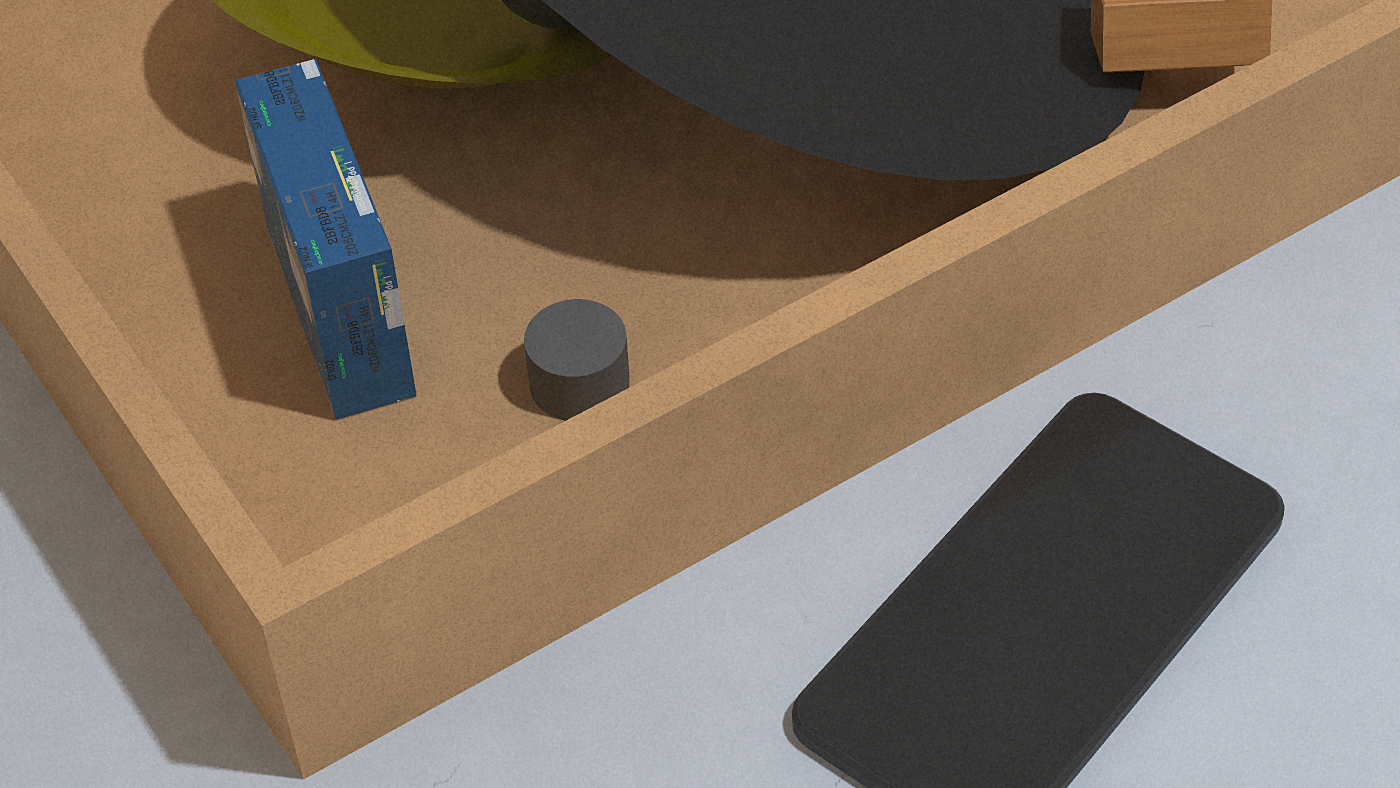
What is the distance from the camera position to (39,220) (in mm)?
776

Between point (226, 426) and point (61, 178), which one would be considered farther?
point (61, 178)

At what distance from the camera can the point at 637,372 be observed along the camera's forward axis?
827mm

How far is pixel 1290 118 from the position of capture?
2.662 feet

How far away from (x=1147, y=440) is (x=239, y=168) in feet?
1.033

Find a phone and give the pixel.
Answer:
(1041, 609)

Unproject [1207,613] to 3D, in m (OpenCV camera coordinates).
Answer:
(0.145, 0.063, 0.762)

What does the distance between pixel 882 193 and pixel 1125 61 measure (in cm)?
9.1

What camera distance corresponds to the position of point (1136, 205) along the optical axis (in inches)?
31.23

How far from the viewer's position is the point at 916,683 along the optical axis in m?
0.745

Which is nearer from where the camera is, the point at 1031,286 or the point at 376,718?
the point at 376,718

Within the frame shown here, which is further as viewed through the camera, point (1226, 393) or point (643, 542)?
point (1226, 393)

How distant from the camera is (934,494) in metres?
0.798

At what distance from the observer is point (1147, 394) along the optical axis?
0.820 meters

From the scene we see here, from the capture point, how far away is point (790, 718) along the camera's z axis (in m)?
0.748

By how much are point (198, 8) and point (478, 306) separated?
0.586ft

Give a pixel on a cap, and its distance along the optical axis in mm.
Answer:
[575, 357], 803 mm

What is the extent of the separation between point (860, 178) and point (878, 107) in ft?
0.131

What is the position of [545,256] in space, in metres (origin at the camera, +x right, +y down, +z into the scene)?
(-0.050, -0.044, 0.860)
